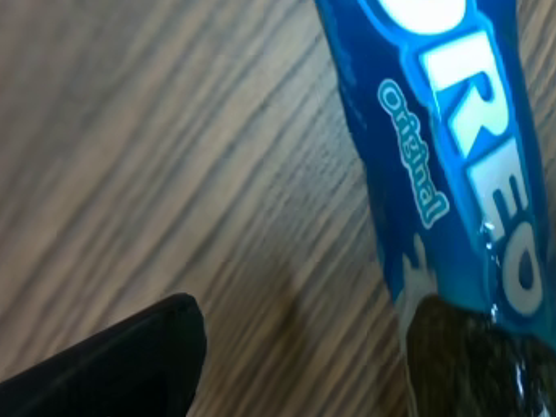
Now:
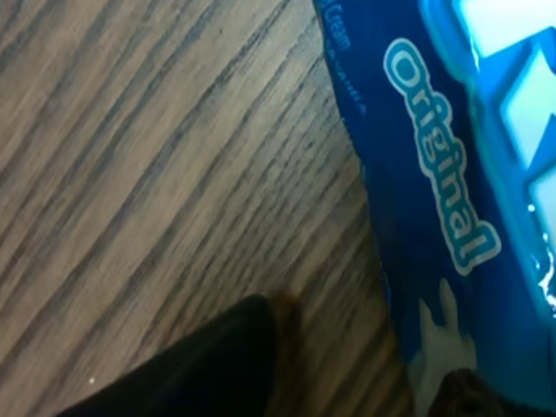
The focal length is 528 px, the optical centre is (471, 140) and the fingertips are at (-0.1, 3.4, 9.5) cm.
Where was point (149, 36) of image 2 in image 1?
[213, 76]
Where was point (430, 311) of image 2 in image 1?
[409, 259]
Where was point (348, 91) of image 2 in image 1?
[354, 114]
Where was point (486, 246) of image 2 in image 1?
[440, 207]
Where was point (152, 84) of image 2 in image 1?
[214, 111]
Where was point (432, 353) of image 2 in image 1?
[411, 287]
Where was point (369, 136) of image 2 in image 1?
[368, 143]
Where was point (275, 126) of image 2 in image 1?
[301, 140]
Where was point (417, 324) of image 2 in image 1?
[401, 269]
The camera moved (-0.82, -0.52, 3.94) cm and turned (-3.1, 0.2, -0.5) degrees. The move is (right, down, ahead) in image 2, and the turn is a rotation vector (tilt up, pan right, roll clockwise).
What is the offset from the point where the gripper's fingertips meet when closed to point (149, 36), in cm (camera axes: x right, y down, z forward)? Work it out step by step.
Same point in image 1: (213, 76)
Lens distortion: small
Without the rotation = (213, 76) rotated by (3.1, -0.2, 0.5) degrees = (209, 44)
Shift in x = 209 − 149 = 60 px
Pixels from centre = 209 − 471 = -262 px
Depth = (focal length × move right − pixels from centre × move ahead) ÷ shift = (528 × (-0.82) − (-262) × 3.94) ÷ 60 = (-432.96 − (-1032.28)) ÷ 60 = 599.32 ÷ 60 = 10.0 cm
Right of the camera = (x − centre x) × depth ÷ focal length = (149 − 471) × 10.0 ÷ 528 = -6.1 cm
Down from the camera = (y − centre y) × depth ÷ focal length = (36 − 140) × 10.0 ÷ 528 = -2.0 cm
Offset = (right, down, depth) − fingertips = (-6.1, -2.0, 10.0) − (-0.1, 3.4, 9.5) = (-6.0, -5.4, 0.5) cm
Between the fingers? no
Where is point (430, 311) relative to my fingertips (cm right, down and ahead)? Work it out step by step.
Same point in image 1: (409, 259)
Lens distortion: small
Without the rotation = (409, 259) rotated by (3.1, -0.2, 0.5) degrees = (407, 229)
Shift in y = 229 − 311 = -82 px
Pixels from centre = 229 − 140 = 89 px
Depth = (focal length × move down − pixels from centre × move ahead) ÷ shift = (528 × (-0.52) − 89 × 3.94) ÷ (-82) = (-274.56 − 350.66) ÷ (-82) = -625.22 ÷ (-82) = 7.6 cm
Right of the camera = (x − centre x) × depth ÷ focal length = (430 − 471) × 7.6 ÷ 528 = -0.6 cm
Down from the camera = (y − centre y) × depth ÷ focal length = (311 − 140) × 7.6 ÷ 528 = 2.5 cm
Offset = (right, down, depth) − fingertips = (-0.6, 2.5, 7.6) − (-0.1, 3.4, 9.5) = (-0.5, -0.9, -1.9) cm
Between the fingers? maybe
